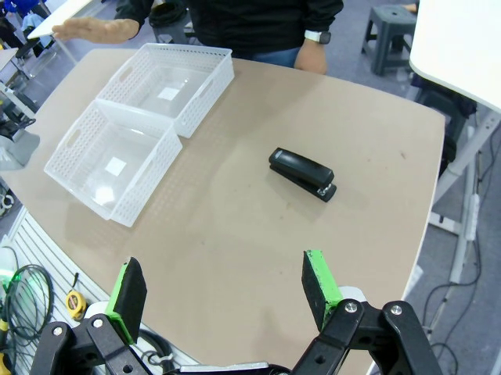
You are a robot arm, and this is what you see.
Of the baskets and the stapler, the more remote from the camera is the baskets.
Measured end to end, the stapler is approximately 0.118 metres.
